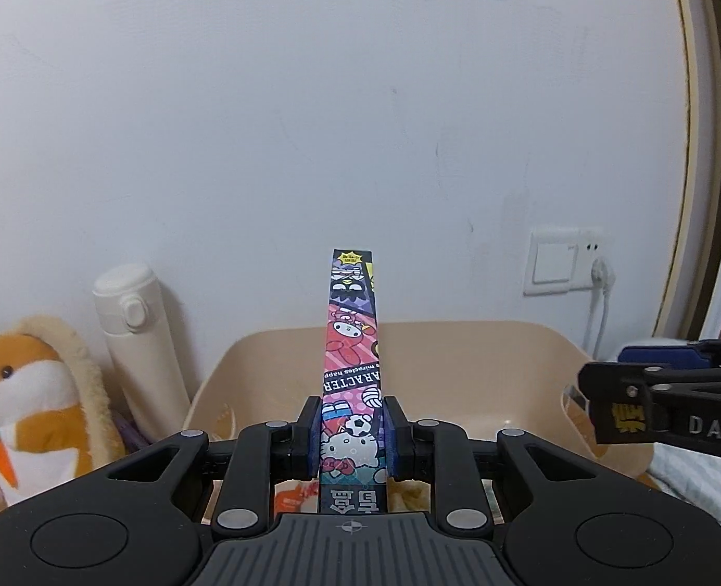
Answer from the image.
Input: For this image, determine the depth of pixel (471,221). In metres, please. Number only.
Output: 0.427
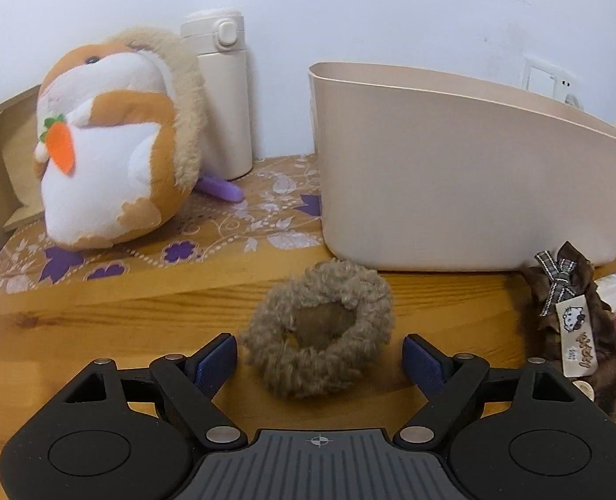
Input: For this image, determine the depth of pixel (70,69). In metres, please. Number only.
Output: 0.166
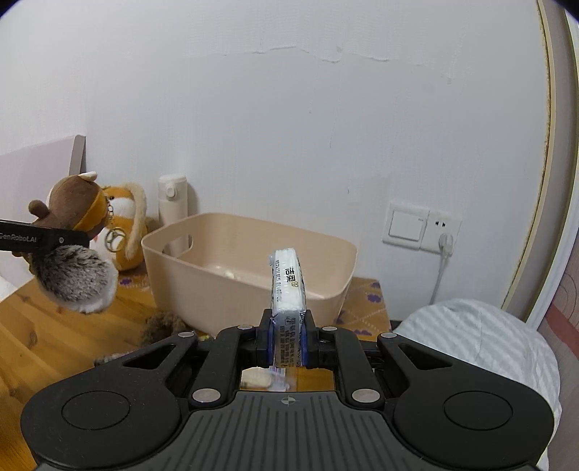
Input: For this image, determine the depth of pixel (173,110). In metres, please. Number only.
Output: 0.501
